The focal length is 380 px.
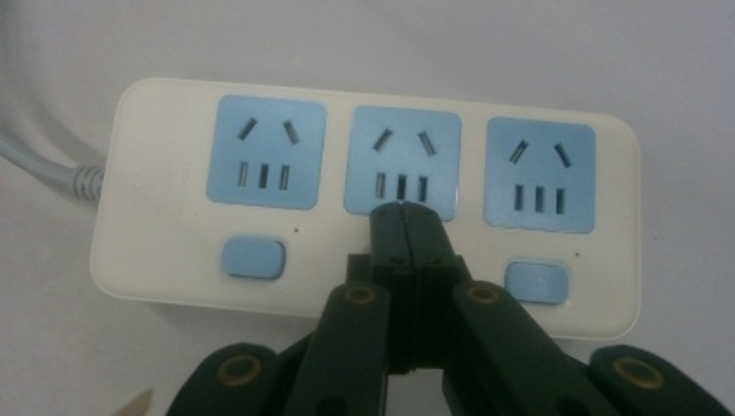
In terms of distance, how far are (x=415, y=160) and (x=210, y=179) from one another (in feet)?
0.205

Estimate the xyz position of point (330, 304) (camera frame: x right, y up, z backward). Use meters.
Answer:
(-0.007, -0.018, -0.068)

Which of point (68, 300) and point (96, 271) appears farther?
point (68, 300)

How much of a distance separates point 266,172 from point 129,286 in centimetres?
5.2

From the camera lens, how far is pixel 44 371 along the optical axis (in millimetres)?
135

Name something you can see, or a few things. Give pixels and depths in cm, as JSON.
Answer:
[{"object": "power strip", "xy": [175, 234], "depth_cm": 11.2}]

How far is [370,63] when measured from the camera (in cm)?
15.0

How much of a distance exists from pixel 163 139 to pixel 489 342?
10.9 centimetres

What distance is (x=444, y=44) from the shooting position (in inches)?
5.97

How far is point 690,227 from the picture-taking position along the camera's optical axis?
5.61 inches

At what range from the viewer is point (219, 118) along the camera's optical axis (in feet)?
0.383

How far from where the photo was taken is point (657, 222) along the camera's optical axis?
0.468 ft

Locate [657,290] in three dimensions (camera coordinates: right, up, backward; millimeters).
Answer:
(109, -31, -140)

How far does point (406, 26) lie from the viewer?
15.2 cm

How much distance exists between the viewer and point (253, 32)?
152mm

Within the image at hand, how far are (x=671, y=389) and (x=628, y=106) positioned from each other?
133mm

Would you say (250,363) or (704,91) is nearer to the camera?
(250,363)

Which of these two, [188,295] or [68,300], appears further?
[68,300]
